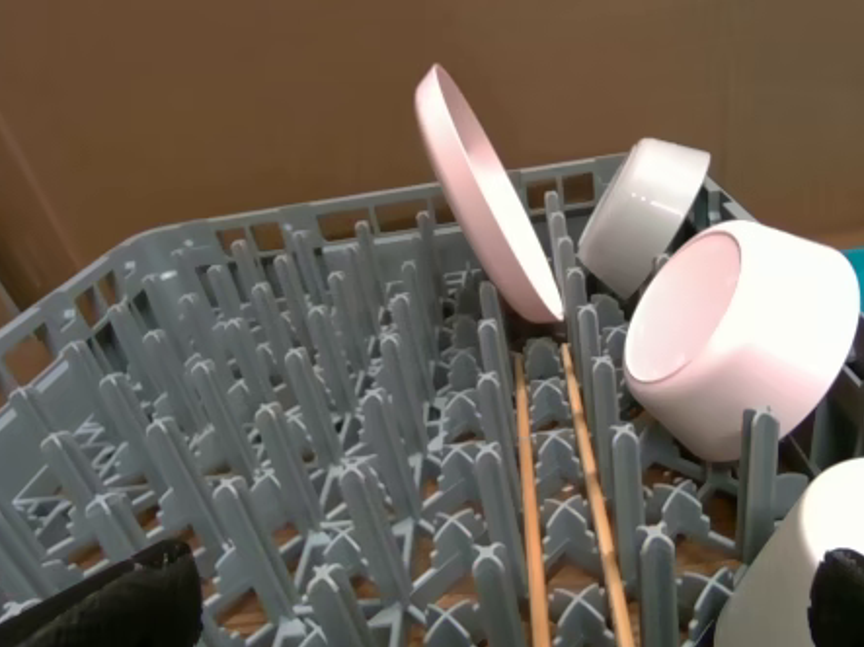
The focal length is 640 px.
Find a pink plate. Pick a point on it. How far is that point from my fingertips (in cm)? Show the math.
Where the fingertips would meet: at (501, 576), depth ≈ 9.5 cm
Pink plate: at (486, 203), depth ≈ 34.4 cm
Forward = object depth - fingertip depth = 34.4 - 9.5 = 24.9 cm
Right of the fingertips ≈ -1.0 cm
Down from the fingertips ≈ -11.4 cm
Distance = √(forward² + right² + down²) = √(24.9² + (-1.0)² + (-11.4)²) = 27.4 cm
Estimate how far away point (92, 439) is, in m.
0.432
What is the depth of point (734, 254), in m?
0.279
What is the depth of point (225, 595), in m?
0.297
